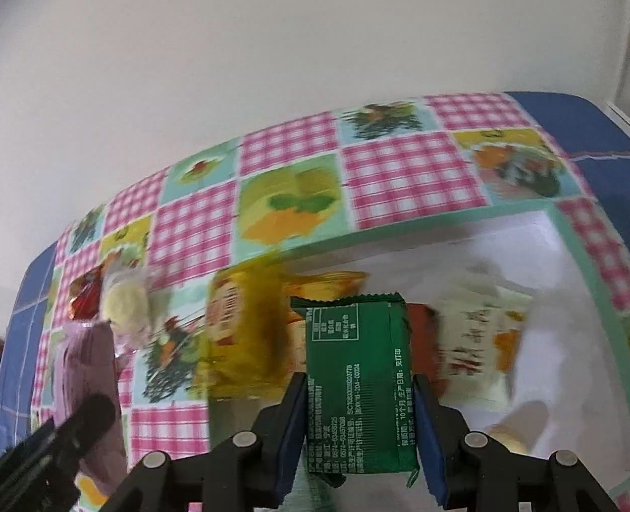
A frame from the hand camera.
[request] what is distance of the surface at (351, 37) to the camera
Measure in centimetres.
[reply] 31.3
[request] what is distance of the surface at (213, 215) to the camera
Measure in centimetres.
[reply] 33.5
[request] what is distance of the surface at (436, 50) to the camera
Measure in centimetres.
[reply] 32.0
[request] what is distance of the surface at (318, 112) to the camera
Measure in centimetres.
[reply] 38.9
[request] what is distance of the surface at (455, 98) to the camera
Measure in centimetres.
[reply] 35.2
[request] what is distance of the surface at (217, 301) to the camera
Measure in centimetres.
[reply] 19.7
